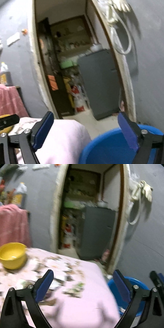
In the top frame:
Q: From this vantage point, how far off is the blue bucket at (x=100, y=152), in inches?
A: 10.9 inches.
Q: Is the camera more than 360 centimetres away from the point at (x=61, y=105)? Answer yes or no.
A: No.
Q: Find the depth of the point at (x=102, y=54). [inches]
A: 42.7 inches.
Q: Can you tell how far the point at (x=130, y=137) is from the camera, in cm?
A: 6.9 centimetres.
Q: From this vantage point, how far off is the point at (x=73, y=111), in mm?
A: 1628 millimetres.
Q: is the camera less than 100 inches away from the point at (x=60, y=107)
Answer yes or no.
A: Yes.
